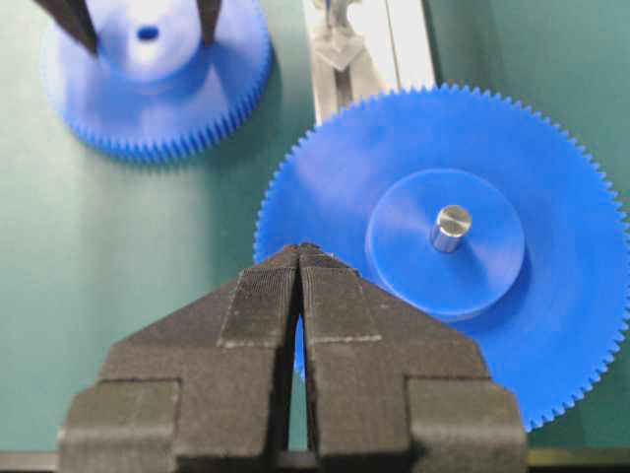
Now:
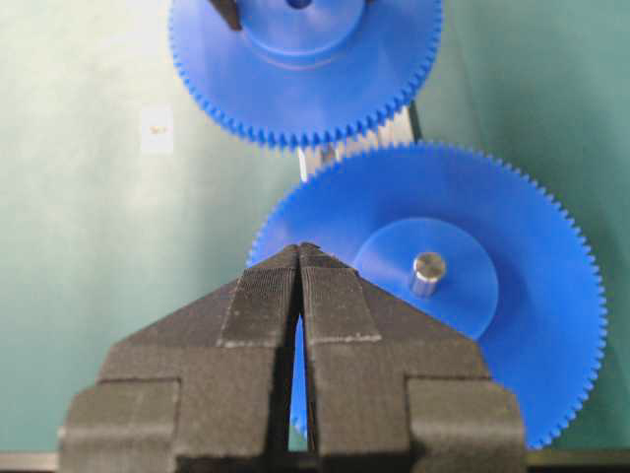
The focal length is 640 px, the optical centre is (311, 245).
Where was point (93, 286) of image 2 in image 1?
[97, 232]
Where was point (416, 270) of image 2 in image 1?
[440, 224]
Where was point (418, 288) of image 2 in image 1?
[440, 243]
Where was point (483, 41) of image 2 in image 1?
out of view
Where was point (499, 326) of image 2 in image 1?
[523, 285]
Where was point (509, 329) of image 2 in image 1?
[534, 288]
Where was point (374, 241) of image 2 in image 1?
[394, 193]
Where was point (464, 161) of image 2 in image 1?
[491, 107]
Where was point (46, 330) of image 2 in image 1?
[49, 277]
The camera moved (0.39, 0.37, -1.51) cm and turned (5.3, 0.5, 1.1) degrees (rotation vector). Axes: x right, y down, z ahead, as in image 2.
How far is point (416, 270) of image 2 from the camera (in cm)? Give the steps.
In image 1: (440, 224)
Lens distortion: small
Corrected for the turn = (440, 224) rotated by (-5.3, -0.5, -1.1) degrees = (434, 281)
Parallax in x = 434 - 416 = 18 px
Pixels from centre = 434 - 311 = 123 px
Depth = (focal length * move right - pixels from centre * move ahead) / parallax = (640 * 0.39 - 123 * (-1.51)) / 18 = (249.6 - (-185.73)) / 18 = 435.33 / 18 = 24.2 cm
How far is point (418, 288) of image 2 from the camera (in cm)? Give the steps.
In image 1: (440, 243)
Lens distortion: small
Corrected for the turn = (440, 243) rotated by (-5.3, -0.5, -1.1) degrees = (435, 300)
Parallax in x = 435 - 418 = 17 px
Pixels from centre = 435 - 311 = 124 px
Depth = (focal length * move right - pixels from centre * move ahead) / parallax = (640 * 0.39 - 124 * (-1.51)) / 17 = (249.6 - (-187.24)) / 17 = 436.84 / 17 = 25.7 cm
